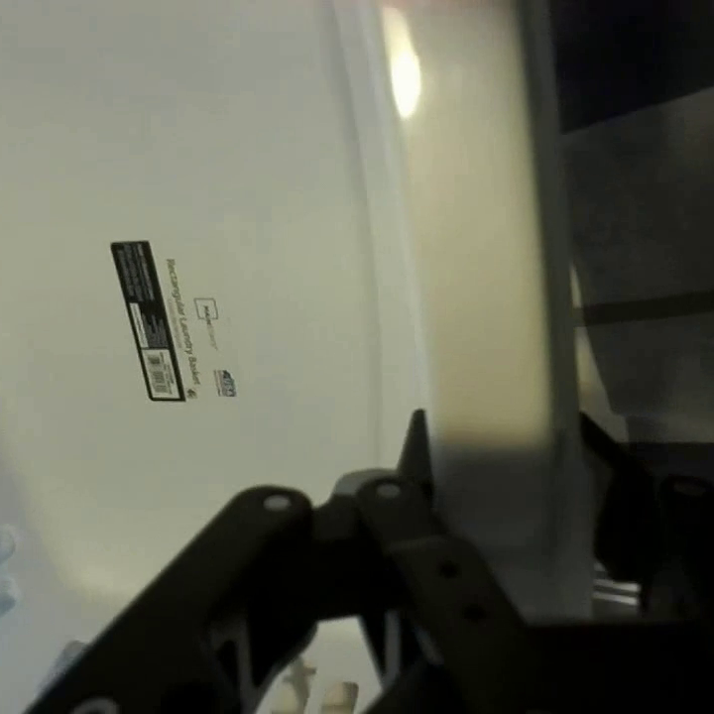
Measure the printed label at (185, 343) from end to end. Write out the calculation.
Physical size ≈ 9.0 cm
Edge pixels: (163, 256), (199, 398)
Size in the image = √((199 − 163)² + (398 − 256)²) = 146 px
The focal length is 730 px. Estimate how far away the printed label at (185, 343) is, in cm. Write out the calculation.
Depth = focal length × physical size / size in the image = 730 × 9.0 / 146 = 45.0 cm
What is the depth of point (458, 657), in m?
0.08
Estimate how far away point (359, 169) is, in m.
0.35
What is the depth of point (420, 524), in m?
0.12
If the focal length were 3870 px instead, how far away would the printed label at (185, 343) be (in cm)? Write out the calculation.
Depth = focal length × physical size / size in the image = 3870 × 9.0 / 146 = 238.6 cm
